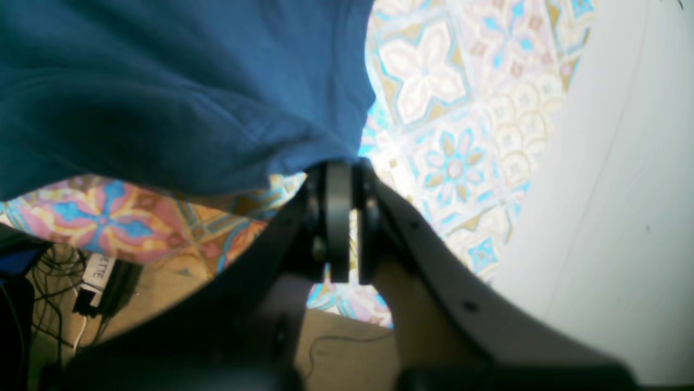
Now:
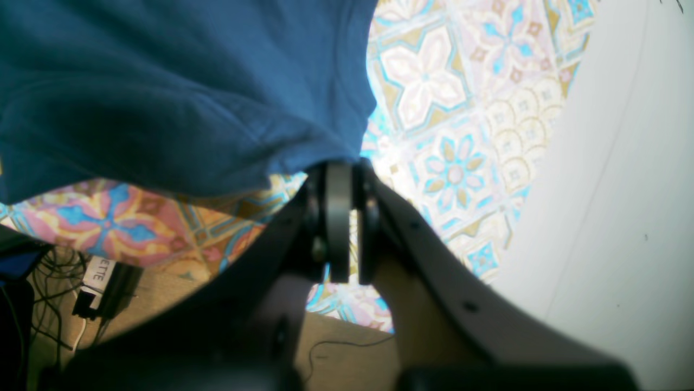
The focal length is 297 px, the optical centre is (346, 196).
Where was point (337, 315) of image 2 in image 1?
[337, 310]
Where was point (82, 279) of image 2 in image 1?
[82, 277]
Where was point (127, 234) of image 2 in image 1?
[123, 230]
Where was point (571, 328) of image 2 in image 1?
[571, 323]
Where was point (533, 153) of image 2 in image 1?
[533, 147]
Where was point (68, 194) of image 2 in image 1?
[63, 190]
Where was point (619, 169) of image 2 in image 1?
[620, 164]
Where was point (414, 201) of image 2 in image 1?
[414, 197]
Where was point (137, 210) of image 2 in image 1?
[133, 206]
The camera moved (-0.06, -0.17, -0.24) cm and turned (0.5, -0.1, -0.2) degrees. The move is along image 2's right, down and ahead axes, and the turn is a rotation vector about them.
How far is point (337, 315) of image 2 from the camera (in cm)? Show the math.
Match in image 1: (337, 310)
Lens distortion: small
With the camera's turn undone = (337, 310) rotated by (-0.5, 0.1, 0.2) degrees = (337, 313)
Parallax in y = 313 - 315 = -2 px, too small to triangulate
Estimated depth ≈ 25.5 cm
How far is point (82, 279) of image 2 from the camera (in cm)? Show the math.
Match in image 1: (82, 277)
Lens distortion: small
With the camera's turn undone = (82, 277) rotated by (-0.5, 0.1, 0.2) degrees = (82, 279)
Parallax in x = 82 - 82 = 0 px, too small to triangulate
Estimated depth ≈ 83.4 cm
